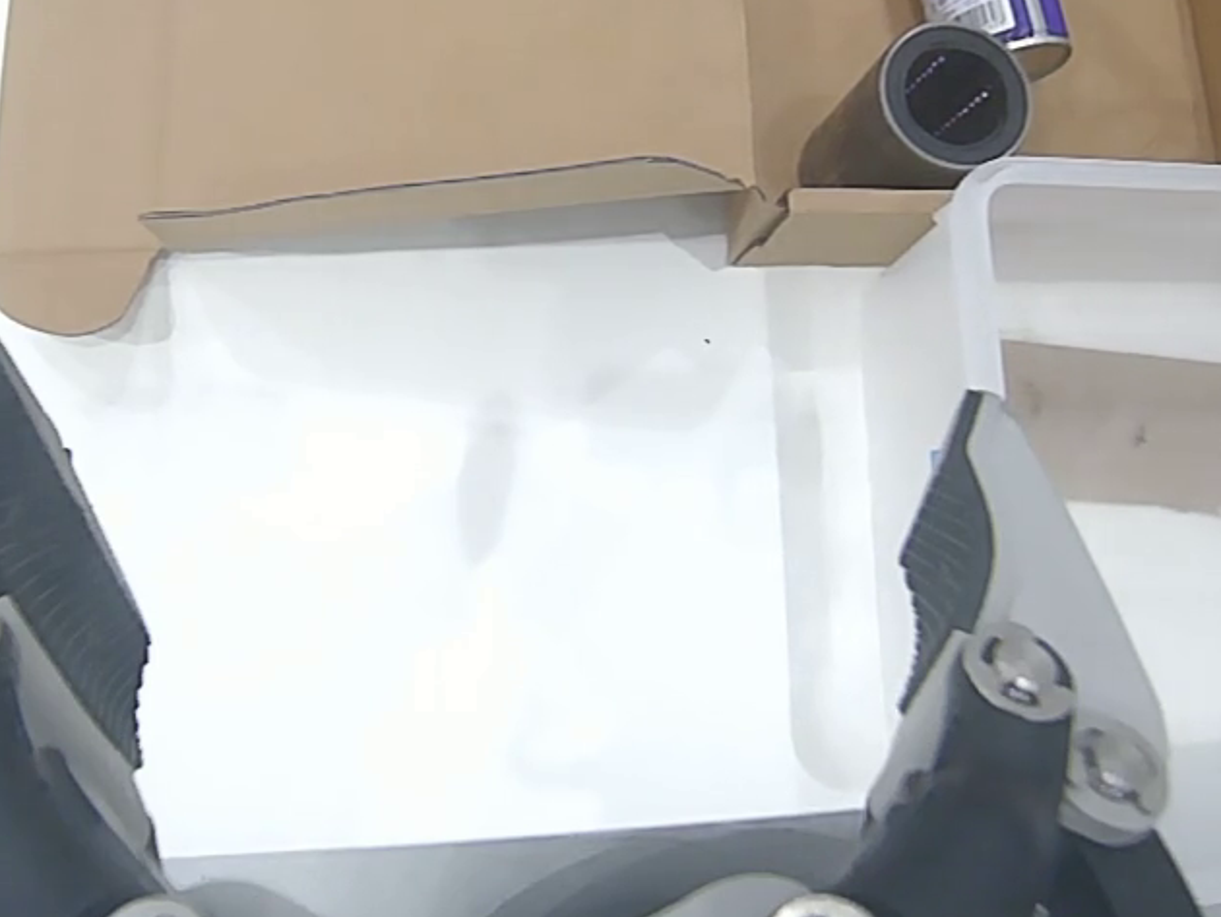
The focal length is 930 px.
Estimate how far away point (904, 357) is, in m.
0.33
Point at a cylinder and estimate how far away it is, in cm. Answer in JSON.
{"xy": [942, 105], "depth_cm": 30.6}
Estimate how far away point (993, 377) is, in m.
0.25
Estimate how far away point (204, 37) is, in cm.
34.0
